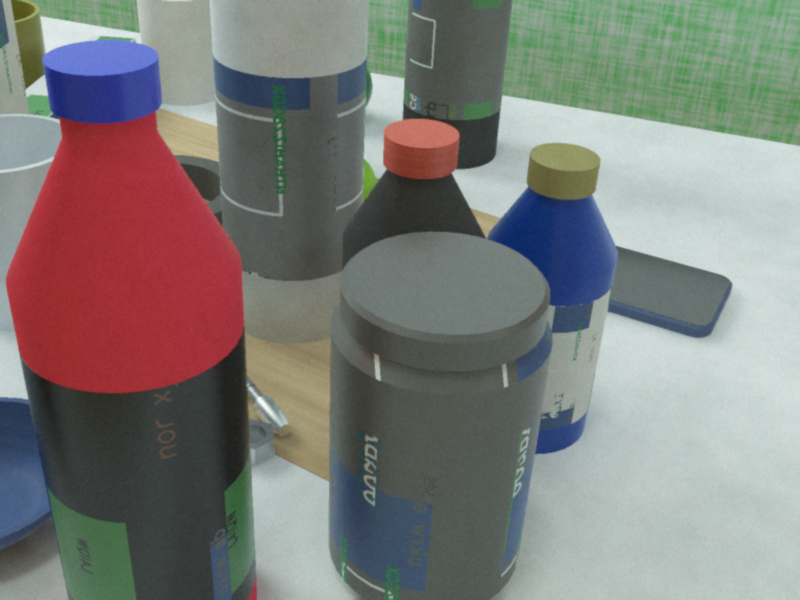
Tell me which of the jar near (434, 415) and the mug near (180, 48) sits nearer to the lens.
the jar
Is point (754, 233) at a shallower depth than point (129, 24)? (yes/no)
yes
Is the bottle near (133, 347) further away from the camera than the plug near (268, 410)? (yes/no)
no
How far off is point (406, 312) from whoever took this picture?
approximately 311 mm
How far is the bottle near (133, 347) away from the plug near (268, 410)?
approximately 195 mm
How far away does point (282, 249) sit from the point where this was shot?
approximately 492 mm
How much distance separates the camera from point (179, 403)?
approximately 284 mm
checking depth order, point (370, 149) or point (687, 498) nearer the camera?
point (687, 498)
